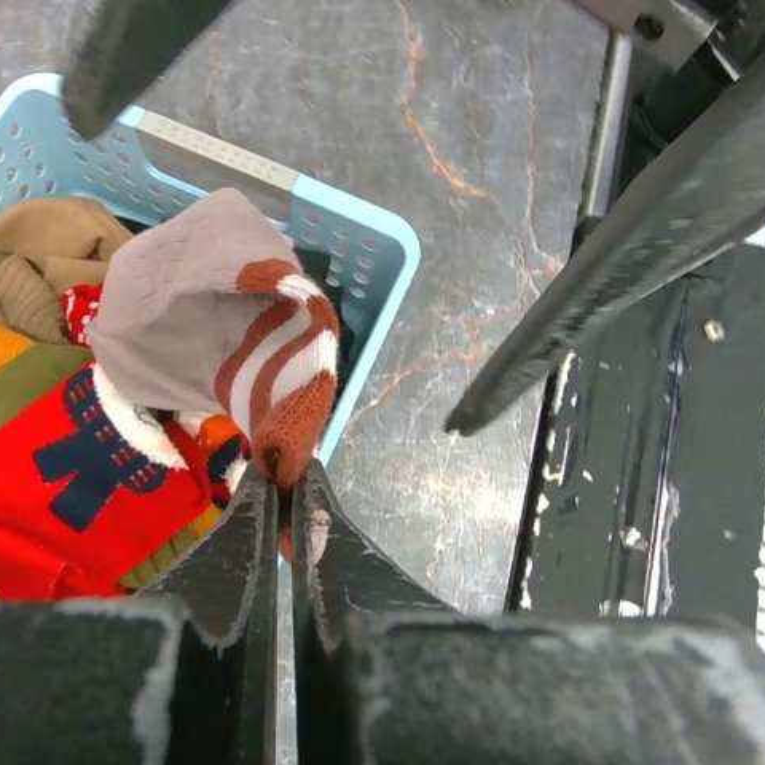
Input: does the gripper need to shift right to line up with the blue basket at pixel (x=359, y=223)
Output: Yes.
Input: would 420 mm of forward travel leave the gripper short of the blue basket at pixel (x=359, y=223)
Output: No.
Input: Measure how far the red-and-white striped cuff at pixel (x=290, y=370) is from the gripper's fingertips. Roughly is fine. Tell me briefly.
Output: Approximately 25 mm.
